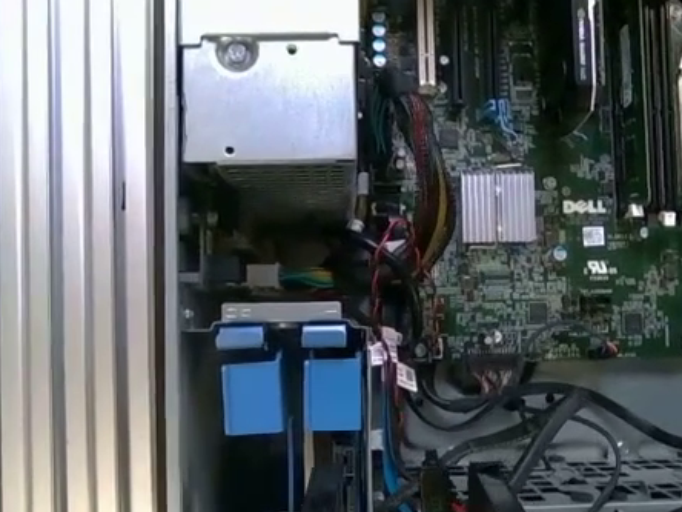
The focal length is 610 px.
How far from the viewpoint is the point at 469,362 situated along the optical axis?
0.35 meters

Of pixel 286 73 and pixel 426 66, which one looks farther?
pixel 426 66

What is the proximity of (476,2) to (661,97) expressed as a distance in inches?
4.92

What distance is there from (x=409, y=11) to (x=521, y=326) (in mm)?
200

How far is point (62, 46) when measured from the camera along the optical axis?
15.64 inches

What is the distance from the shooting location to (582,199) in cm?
36.8

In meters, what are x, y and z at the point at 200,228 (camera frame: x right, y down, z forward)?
(-0.055, -0.011, 0.244)

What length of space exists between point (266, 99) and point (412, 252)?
11.8cm

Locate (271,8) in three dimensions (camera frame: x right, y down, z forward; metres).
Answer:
(-0.025, -0.089, 0.227)

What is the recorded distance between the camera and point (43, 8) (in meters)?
0.40

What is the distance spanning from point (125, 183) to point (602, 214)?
0.969 ft

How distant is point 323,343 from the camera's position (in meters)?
0.22

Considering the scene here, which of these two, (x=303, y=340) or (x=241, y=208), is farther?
(x=241, y=208)

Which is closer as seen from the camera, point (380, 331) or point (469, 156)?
point (380, 331)

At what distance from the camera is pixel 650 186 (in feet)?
1.16

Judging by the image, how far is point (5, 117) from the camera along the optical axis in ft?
1.28

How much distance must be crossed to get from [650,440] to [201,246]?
0.957ft

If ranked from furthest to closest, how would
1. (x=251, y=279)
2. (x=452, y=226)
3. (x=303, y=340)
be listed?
1. (x=452, y=226)
2. (x=251, y=279)
3. (x=303, y=340)

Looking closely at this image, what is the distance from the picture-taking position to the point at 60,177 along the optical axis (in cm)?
38.6

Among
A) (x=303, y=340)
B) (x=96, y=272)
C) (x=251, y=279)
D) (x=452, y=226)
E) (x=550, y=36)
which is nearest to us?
(x=303, y=340)

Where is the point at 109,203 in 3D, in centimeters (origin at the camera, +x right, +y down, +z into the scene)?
(-14.4, -3.2, 38.5)

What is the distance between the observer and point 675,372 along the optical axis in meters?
0.37

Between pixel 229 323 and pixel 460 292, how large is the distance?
0.18m
